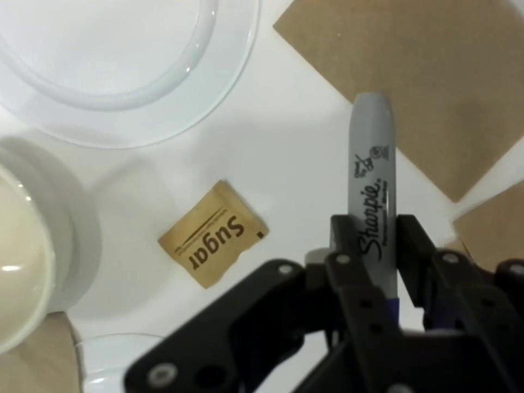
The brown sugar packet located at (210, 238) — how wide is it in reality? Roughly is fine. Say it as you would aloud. Sixty-one millimetres
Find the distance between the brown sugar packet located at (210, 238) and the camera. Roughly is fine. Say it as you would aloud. Two hundred sixty-seven millimetres
